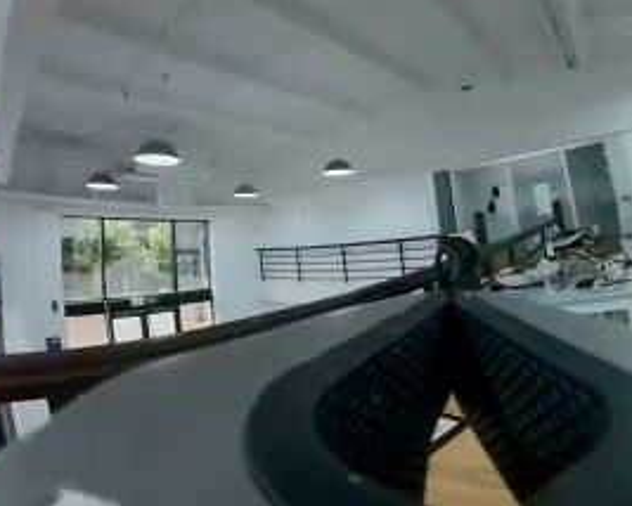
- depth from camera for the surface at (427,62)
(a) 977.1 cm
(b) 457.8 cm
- (b)
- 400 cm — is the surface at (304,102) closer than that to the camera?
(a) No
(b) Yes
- (a)
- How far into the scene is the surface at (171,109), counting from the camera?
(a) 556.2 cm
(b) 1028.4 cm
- (a)
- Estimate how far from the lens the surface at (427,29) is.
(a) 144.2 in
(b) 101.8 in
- (a)
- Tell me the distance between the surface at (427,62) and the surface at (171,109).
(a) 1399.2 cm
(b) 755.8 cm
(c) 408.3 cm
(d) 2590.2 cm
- (c)
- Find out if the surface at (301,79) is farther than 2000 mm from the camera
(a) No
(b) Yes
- (b)
